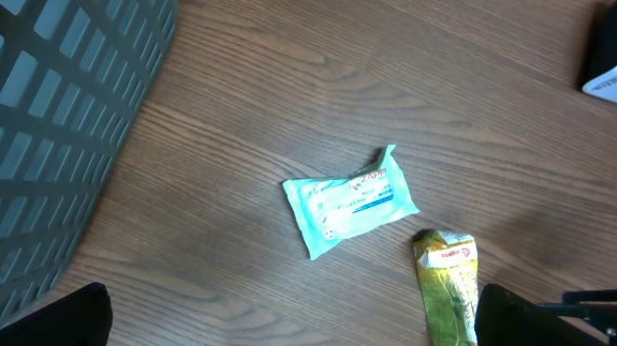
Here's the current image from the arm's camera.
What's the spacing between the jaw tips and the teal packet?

26 cm

